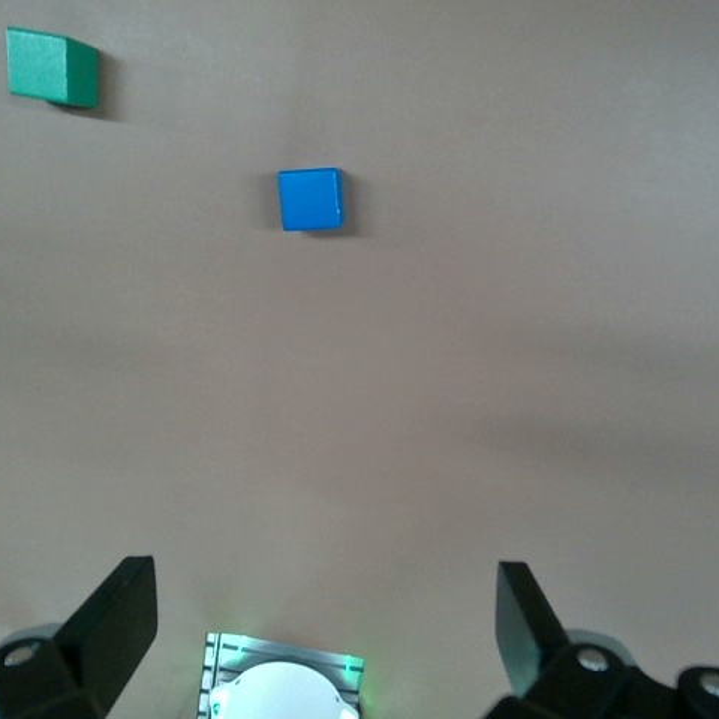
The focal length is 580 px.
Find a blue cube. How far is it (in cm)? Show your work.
Location: (310, 199)
Edges: (279, 203), (344, 198)
Size in pixels = √((344 − 279)² + (203 − 198)²) = 65 px
Actual size ≈ 5.6 cm
Distance from the camera = focal length × actual size ÷ size in pixels = 580 × 5.6 ÷ 65 = 50.0 cm
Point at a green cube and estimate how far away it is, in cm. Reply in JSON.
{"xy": [54, 68], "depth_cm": 45.9}
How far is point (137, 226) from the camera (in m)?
0.549
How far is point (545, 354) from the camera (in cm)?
57.7
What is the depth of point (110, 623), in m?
0.122
